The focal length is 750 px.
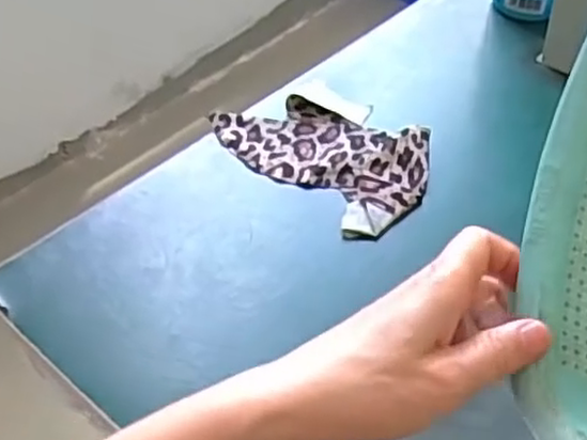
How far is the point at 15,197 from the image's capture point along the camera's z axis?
5.325 feet

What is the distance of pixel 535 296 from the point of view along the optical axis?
305 mm

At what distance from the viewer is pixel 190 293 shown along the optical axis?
45.0 cm

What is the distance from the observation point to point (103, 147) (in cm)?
173.5

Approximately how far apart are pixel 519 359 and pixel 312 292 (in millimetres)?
180

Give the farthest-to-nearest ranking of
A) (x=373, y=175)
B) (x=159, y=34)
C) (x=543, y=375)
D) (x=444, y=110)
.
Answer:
1. (x=159, y=34)
2. (x=444, y=110)
3. (x=373, y=175)
4. (x=543, y=375)

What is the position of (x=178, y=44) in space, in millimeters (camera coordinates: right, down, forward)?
(-268, -412, 1774)

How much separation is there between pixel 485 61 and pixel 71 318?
0.386m

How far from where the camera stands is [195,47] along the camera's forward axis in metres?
1.807

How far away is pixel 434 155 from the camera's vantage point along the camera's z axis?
54.2cm

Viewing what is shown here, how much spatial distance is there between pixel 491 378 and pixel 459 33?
1.421 ft

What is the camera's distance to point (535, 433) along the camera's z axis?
28.4 centimetres

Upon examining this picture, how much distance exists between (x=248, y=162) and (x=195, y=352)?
0.158m

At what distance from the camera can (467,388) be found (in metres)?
0.276

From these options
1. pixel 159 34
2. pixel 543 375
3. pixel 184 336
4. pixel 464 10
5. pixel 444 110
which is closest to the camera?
pixel 543 375

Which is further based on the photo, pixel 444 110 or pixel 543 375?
pixel 444 110

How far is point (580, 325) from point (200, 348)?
208 mm

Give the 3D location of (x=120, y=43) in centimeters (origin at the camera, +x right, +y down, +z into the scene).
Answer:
(-38.2, -39.2, 168.9)

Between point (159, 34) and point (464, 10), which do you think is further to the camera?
point (159, 34)

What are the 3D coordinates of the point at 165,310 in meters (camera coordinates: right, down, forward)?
(-0.074, 0.053, 0.444)

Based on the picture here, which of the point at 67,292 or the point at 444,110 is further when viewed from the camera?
the point at 444,110

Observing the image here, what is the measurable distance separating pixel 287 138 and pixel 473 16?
23.9 centimetres

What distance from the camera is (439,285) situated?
0.288 m
